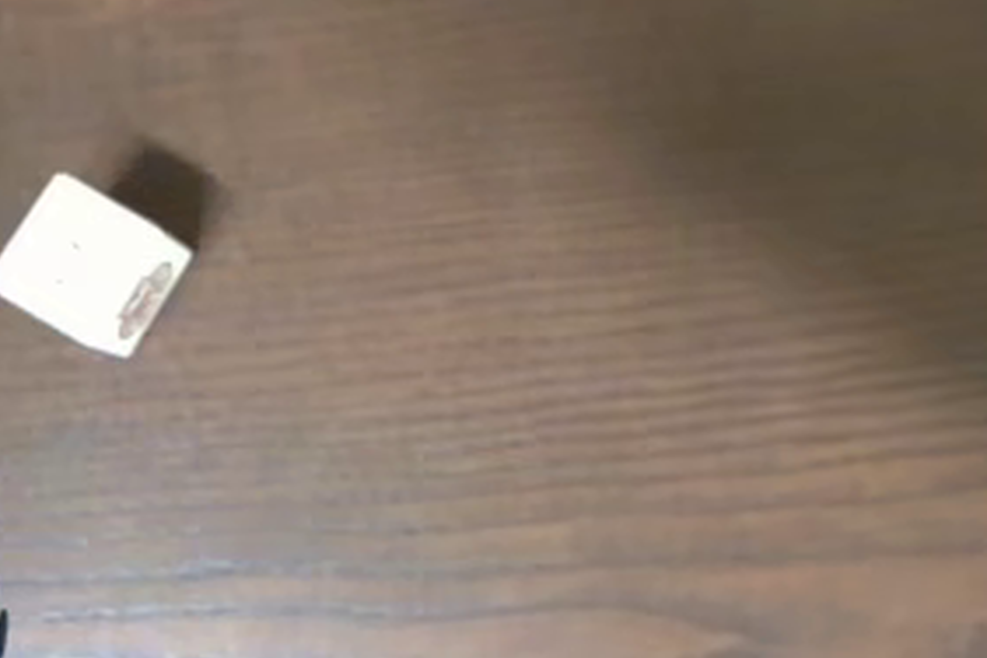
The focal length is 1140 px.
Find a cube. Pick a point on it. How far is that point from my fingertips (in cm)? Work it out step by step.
Where the fingertips would meet: at (522, 594), depth ≈ 9.5 cm
Cube: at (89, 271), depth ≈ 25.7 cm
Forward = object depth - fingertip depth = 25.7 - 9.5 = 16.2 cm
Right of the fingertips ≈ -9.9 cm
Down from the fingertips ≈ -1.4 cm
Total distance = √(forward² + right² + down²) = √(16.2² + (-9.9)² + (-1.4)²) = 19.0 cm
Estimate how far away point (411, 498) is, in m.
0.275
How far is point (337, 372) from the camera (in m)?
0.282
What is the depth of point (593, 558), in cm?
27.2
